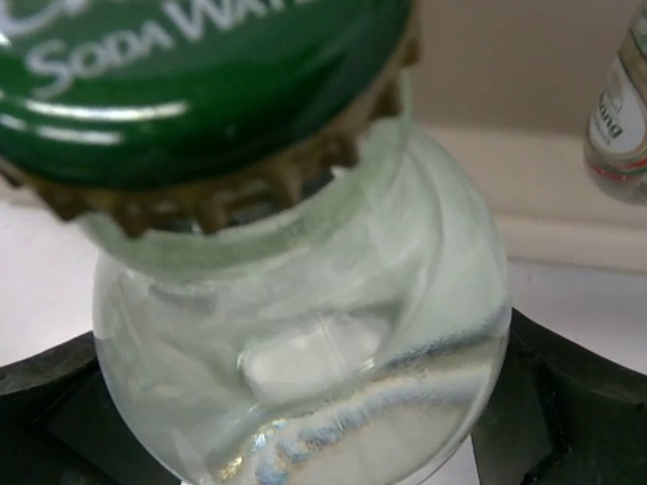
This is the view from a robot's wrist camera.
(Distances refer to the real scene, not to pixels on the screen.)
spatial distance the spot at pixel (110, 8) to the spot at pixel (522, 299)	282 mm
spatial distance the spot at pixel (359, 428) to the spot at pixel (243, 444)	19 mm
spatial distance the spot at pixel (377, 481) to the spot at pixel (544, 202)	248 mm
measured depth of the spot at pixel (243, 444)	87 mm
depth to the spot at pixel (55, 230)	352 mm
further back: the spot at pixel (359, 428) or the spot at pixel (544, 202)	the spot at pixel (544, 202)
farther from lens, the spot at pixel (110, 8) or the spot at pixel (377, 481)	the spot at pixel (377, 481)
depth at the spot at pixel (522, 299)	293 mm
